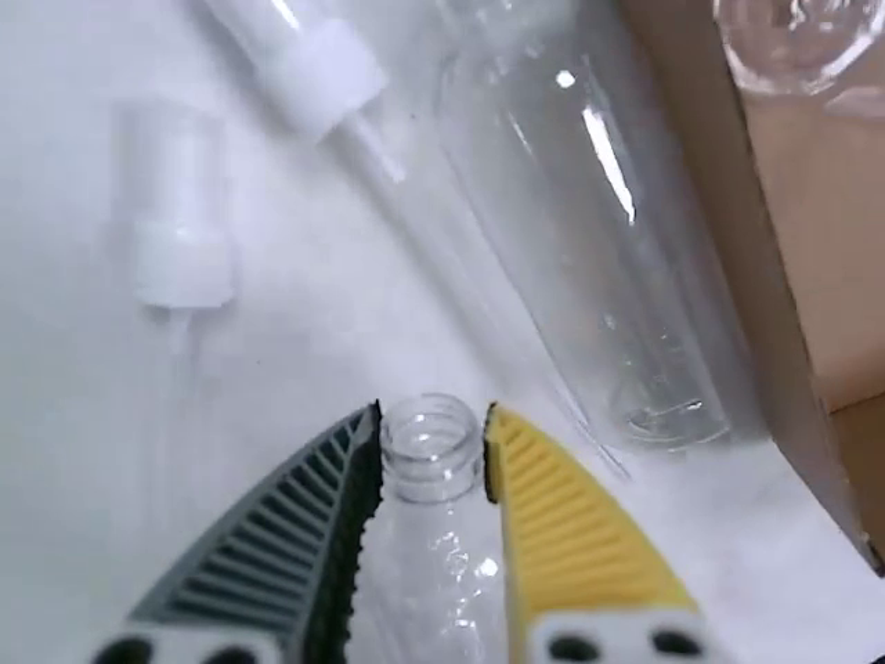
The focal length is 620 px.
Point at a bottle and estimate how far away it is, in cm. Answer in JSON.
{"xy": [560, 145], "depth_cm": 14.8}
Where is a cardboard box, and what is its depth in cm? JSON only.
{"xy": [804, 266], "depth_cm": 16.8}
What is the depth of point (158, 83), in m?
0.135
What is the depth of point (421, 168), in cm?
14.8
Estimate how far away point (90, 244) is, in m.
0.151
